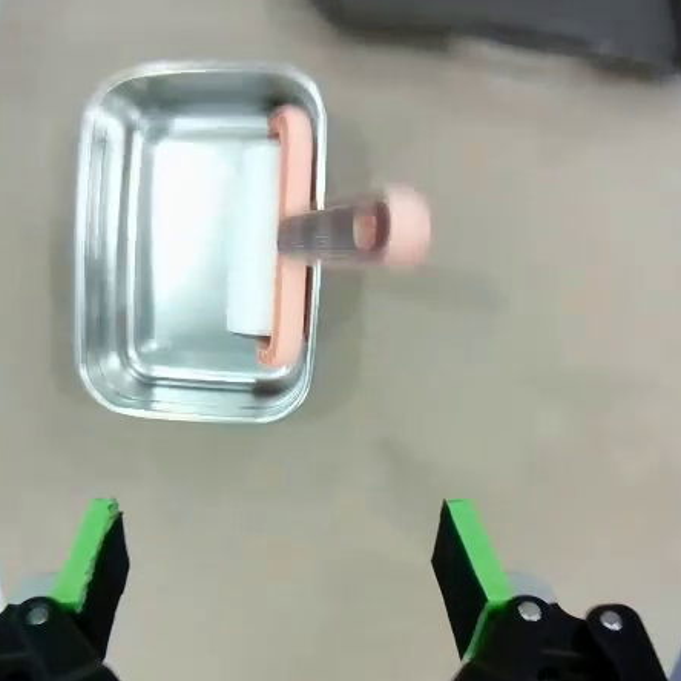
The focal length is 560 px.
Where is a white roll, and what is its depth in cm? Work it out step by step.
Position in the image: (252, 249)
Edges: (249, 334), (256, 141)
Size in pixels = sqrt((256 - 249)^2 + (334 - 141)^2) = 193 px
Actual size: about 10.2 cm
Distance = focal length * actual size / size in pixels = 560 * 10.2 / 193 = 29.6 cm
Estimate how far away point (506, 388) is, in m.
0.331
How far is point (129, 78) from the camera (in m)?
0.254
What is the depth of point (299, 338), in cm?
27.9
